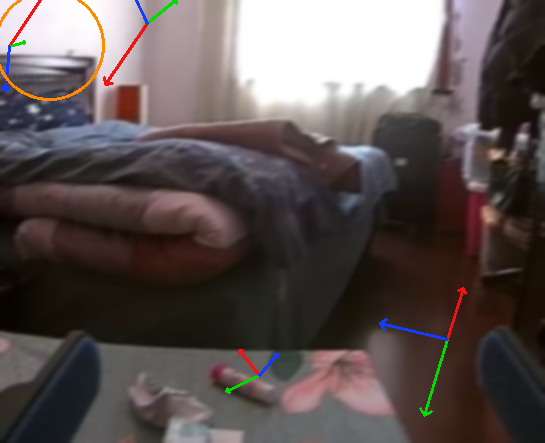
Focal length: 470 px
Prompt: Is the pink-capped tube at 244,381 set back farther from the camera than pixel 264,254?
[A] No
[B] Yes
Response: [A]

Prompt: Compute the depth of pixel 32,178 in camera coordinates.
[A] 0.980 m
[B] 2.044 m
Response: [A]

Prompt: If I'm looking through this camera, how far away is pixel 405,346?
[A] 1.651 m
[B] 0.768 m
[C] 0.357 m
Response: [A]

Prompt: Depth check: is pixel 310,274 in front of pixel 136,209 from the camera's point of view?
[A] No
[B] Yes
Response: [A]

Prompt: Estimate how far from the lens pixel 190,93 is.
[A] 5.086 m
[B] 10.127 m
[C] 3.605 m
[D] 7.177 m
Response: [C]

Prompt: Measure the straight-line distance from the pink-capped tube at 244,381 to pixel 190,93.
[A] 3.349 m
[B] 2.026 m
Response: [A]

